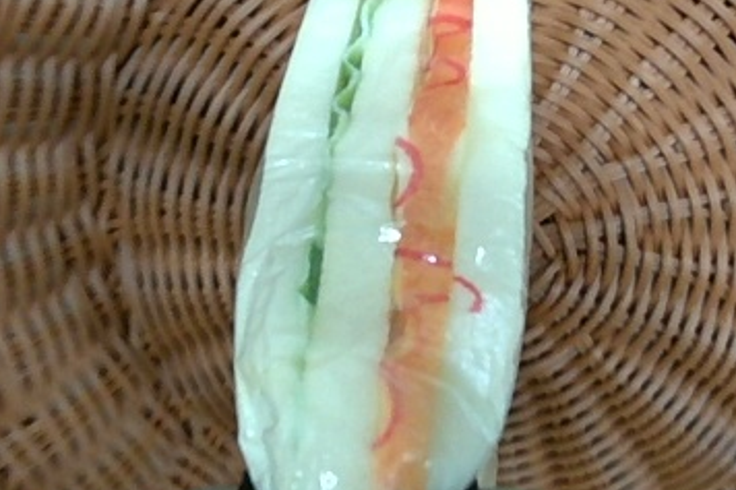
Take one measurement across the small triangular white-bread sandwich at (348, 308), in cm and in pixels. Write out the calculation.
True size ≈ 5.0 cm
Endpoints: (236, 302), (523, 319)
Size in pixels = √((523 - 236)² + (319 - 302)²) = 288 px
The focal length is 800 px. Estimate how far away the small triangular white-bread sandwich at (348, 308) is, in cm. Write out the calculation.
Distance = focal length × true size / size in pixels = 800 × 5.0 / 288 = 13.9 cm
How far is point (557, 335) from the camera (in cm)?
22.8
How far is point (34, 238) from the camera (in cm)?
21.9
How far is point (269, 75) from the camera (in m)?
0.221
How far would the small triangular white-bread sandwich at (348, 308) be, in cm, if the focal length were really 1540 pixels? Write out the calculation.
Distance = focal length × true size / size in pixels = 1540 × 5.0 / 288 = 26.7 cm
